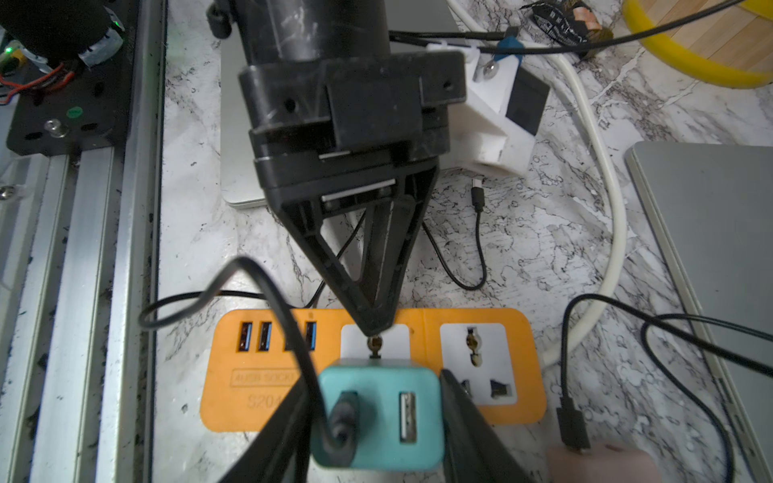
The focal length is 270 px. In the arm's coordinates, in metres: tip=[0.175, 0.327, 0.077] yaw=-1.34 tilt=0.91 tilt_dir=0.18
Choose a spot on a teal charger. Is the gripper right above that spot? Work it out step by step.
Teal charger: at (377, 413)
Going straight down, the gripper lands at: (379, 390)
Offset right in the picture ~ -0.001 m
Offset up in the picture ~ -0.006 m
Picture right, in the arm's axes = (cos(yaw), sin(yaw)) = (cos(-1.34), sin(-1.34)) = (0.229, -0.973)
Picture up, in the arm's axes = (-sin(yaw), cos(yaw)) = (0.973, 0.229)
Move = offset right * picture right + offset up * picture up = -0.001 * (0.229, -0.973) + (-0.006) * (0.973, 0.229) = (-0.006, 0.000) m
Goal = tip + move = (0.175, 0.327) + (-0.006, 0.000) = (0.169, 0.327) m
Distance to move = sqrt((-0.006)**2 + 0.000**2) = 0.006 m
Lined up (within 0.02 m)? 0.006 < 0.02, so yes
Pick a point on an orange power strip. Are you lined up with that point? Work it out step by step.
Orange power strip: at (218, 377)
Going straight down, the gripper lands at: (379, 390)
Offset right in the picture ~ -0.071 m
Offset up in the picture ~ 0.002 m
Picture right, in the arm's axes = (cos(yaw), sin(yaw)) = (cos(-1.34), sin(-1.34)) = (0.229, -0.973)
Picture up, in the arm's axes = (-sin(yaw), cos(yaw)) = (0.973, 0.229)
Move = offset right * picture right + offset up * picture up = -0.071 * (0.229, -0.973) + 0.002 * (0.973, 0.229) = (-0.014, 0.070) m
Goal = tip + move = (0.175, 0.327) + (-0.014, 0.070) = (0.161, 0.397) m
Distance to move = sqrt((-0.014)**2 + 0.070**2) = 0.071 m
Lined up (within 0.02 m)? 0.071 >= 0.02, so no
